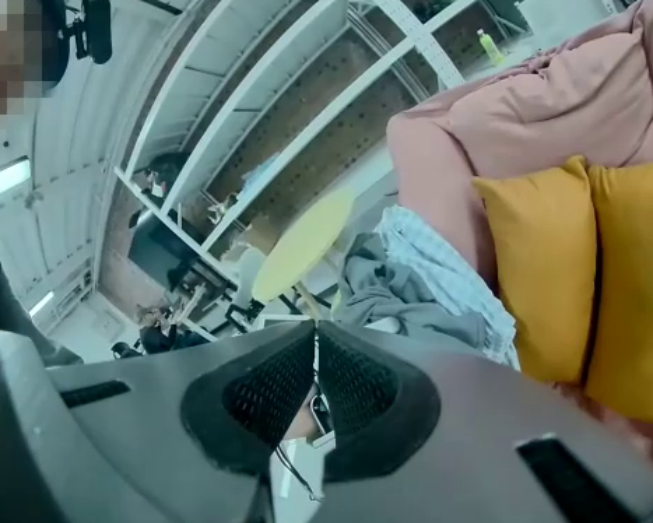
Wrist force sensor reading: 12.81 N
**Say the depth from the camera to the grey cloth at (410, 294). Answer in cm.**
34 centimetres

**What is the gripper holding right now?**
Nothing that can be seen.

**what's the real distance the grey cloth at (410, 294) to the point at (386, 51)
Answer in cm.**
167 centimetres

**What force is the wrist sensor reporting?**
The wrist sensor is reporting 12.81 N.

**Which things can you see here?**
There are yellow cushions, a pink sofa, some crumpled clothes or cloths, a round yellow table, white beams and the gripper.

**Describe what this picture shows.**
A tilted view from a gripper shows a pink sofa with yellow cushions, a pile of cloth beside it and a round yellow table in a large room with white beams.

